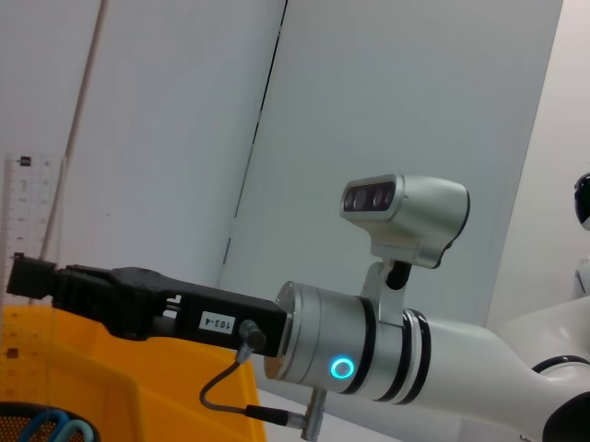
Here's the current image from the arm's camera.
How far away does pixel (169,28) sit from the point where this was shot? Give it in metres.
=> 0.611
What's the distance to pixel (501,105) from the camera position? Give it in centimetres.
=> 77.1
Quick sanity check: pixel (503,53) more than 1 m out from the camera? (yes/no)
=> No.
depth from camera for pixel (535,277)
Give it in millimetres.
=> 2372
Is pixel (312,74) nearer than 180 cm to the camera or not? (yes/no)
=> Yes.
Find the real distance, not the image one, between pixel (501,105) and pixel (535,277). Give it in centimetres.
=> 180.8
